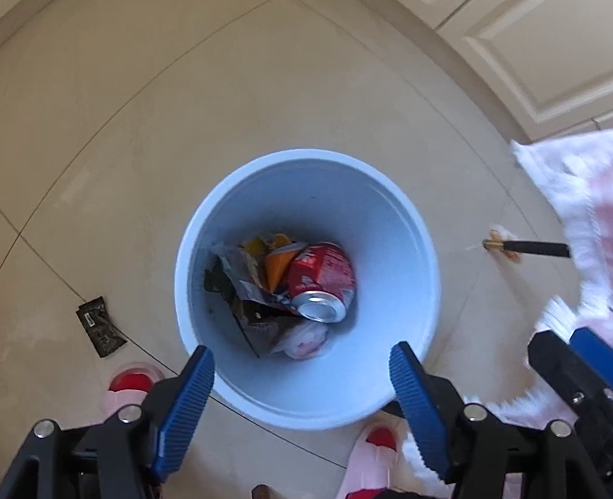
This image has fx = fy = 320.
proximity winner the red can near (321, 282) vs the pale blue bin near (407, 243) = The pale blue bin.
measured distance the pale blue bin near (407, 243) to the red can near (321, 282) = 12 centimeters.
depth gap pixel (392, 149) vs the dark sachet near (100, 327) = 22 centimeters.
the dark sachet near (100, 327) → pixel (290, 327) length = 29 centimeters.
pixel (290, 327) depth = 43 centimeters.
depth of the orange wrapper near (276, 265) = 43 centimeters.
